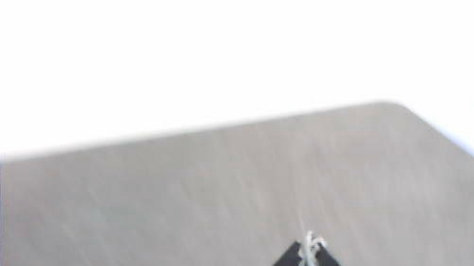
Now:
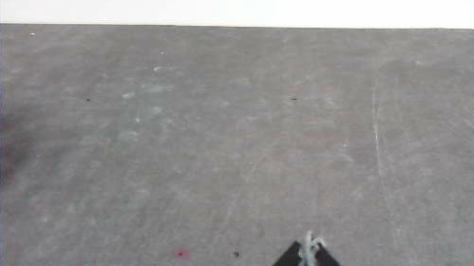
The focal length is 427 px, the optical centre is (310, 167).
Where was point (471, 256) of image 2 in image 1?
out of view
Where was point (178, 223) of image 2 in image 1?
out of view
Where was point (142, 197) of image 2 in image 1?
out of view
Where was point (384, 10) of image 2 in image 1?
[303, 93]
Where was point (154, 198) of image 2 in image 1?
out of view
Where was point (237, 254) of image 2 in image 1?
out of view
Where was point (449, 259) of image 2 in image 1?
out of view
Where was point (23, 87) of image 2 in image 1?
out of view
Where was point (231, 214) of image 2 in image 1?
out of view
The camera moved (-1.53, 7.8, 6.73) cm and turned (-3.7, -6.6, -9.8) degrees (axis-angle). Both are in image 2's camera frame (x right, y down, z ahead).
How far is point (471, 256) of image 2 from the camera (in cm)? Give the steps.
Match in image 1: out of view, so can't triangulate
Depth ~ 30.1 cm
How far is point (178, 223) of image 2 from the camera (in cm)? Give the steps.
Match in image 1: out of view, so can't triangulate
Depth ~ 31.5 cm
